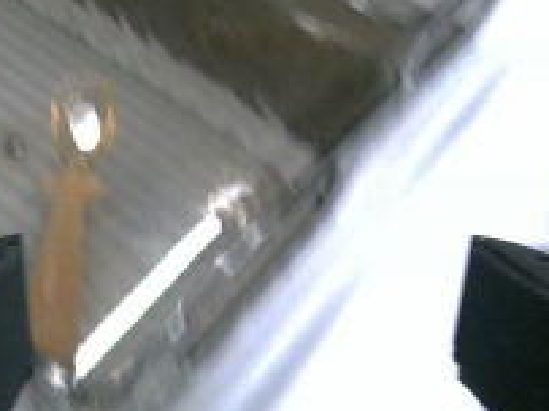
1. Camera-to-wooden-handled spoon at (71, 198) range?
Around 23.9 cm
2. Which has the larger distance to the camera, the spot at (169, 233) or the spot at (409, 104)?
The spot at (409, 104)
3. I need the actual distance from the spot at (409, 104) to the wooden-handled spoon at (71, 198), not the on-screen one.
Around 18.5 cm
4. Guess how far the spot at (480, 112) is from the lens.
Around 33.1 cm
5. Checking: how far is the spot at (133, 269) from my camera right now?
Around 22.9 cm
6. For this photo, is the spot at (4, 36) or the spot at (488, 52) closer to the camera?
The spot at (4, 36)
